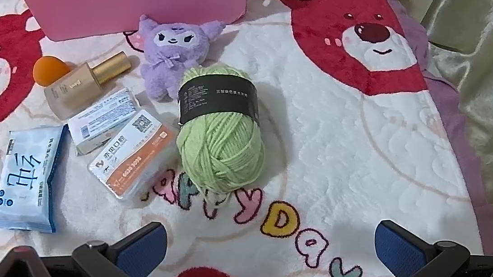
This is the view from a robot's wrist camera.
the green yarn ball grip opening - 7.0 cm
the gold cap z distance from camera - 35.3 cm
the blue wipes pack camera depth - 24.4 cm
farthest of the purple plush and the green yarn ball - the purple plush
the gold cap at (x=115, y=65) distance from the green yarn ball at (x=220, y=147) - 18.9 cm
